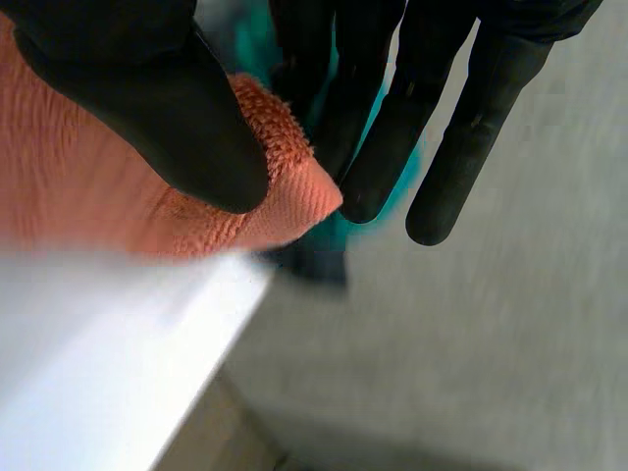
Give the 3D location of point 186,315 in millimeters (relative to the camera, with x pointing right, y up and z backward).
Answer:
(-75, -51, -235)

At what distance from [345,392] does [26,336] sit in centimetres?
102.2

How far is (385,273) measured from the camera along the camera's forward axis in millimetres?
806

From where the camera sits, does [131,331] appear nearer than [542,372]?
Yes

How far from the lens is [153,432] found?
0.672ft

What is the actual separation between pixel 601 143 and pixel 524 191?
121 mm

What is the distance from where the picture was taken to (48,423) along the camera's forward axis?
16.0cm

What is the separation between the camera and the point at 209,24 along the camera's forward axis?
24.6cm

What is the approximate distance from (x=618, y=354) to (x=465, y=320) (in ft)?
0.91

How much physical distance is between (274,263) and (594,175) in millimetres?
552

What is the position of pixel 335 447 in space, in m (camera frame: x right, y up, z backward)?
(0.079, -0.696, -1.240)

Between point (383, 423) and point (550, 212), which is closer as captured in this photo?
point (550, 212)

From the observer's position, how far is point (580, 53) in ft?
1.68

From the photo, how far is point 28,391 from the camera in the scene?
15.6cm

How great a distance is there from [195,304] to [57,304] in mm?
84

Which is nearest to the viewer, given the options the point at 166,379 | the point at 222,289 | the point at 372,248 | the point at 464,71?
the point at 166,379

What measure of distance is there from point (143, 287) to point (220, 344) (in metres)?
0.07

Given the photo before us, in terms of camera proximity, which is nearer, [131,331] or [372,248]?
[131,331]

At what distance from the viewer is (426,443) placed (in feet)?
3.50

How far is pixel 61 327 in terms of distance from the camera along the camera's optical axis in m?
0.17

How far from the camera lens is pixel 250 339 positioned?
3.586ft

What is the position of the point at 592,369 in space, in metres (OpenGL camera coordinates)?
(0.561, -0.273, -0.762)

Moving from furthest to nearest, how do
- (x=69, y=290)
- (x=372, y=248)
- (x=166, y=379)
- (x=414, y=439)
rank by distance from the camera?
(x=414, y=439) → (x=372, y=248) → (x=166, y=379) → (x=69, y=290)
